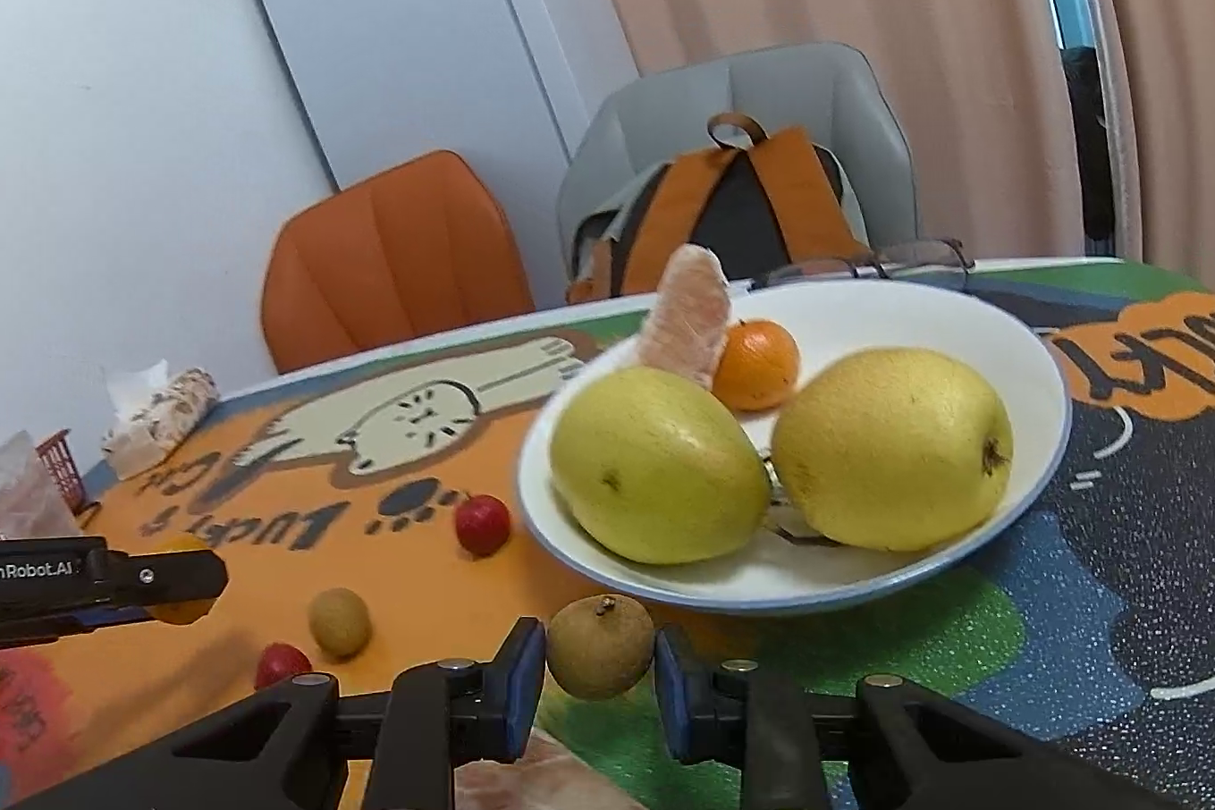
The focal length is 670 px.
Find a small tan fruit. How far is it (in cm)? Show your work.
Pixel: (601, 637)
Edge pixels: (600, 595), (600, 699)
Span in pixels = 699 - 595 = 104 px
True span ≈ 2.1 cm
Distance = focal length · true span / span in pixels = 670 · 2.1 / 104 = 13.5 cm
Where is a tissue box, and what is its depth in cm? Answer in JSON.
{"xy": [143, 439], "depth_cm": 56.9}
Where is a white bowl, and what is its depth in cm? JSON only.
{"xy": [784, 572], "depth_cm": 20.0}
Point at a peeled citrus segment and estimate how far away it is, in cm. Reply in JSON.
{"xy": [685, 330], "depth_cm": 25.8}
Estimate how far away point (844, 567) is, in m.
0.19
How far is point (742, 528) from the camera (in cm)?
19.8
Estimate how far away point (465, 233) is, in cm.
101.7
